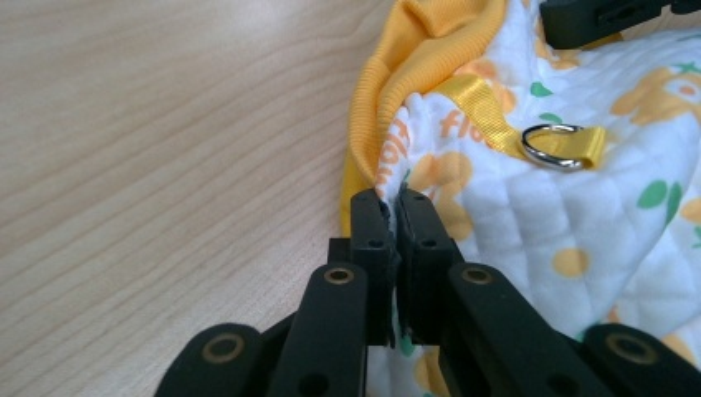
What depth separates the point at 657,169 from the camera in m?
0.081

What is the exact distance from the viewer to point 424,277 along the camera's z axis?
2.96 inches

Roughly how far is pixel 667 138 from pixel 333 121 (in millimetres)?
117

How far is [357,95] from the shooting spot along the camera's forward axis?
11.1 centimetres

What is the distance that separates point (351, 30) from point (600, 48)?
0.116 m

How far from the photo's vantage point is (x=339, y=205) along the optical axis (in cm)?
14.2

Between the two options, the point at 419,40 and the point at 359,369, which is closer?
the point at 359,369

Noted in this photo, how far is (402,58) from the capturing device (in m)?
0.132

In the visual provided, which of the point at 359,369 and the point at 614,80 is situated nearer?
the point at 359,369

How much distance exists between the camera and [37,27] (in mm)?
166

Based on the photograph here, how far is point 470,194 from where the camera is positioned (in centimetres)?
8.9

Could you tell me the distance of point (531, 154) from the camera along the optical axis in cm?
8.9

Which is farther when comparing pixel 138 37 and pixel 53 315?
pixel 138 37

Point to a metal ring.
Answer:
[553,148]

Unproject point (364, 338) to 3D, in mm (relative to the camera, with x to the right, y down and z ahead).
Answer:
(2, 22, 58)

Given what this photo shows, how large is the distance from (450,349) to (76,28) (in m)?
0.210

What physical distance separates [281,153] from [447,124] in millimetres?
80

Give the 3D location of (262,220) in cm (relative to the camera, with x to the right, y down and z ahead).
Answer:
(-3.4, 0.8, 13.8)
